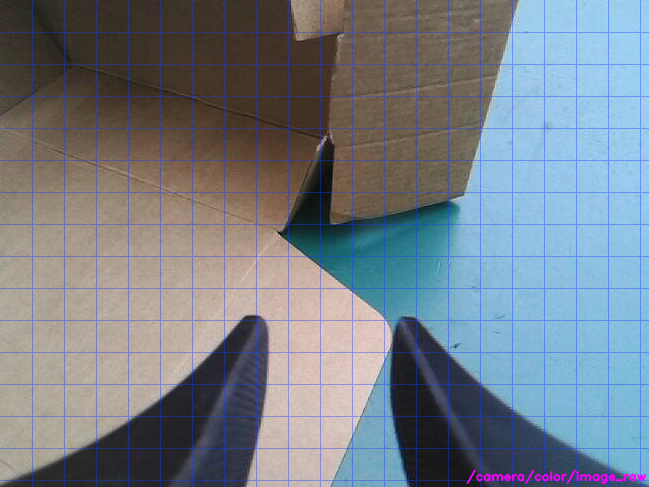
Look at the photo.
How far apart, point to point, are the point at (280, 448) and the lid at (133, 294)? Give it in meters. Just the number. 0.128
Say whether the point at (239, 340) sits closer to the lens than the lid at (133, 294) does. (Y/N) Y
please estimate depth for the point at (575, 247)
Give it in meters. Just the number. 0.321
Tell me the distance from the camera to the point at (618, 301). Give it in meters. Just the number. 0.295
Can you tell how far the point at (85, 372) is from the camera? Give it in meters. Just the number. 0.271
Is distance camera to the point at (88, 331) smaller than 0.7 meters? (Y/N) Y
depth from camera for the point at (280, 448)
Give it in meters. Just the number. 0.244
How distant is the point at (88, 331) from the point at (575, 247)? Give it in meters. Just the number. 0.299
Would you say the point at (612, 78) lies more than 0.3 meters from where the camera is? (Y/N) Y
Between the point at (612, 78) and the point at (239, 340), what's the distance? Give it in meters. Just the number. 0.453
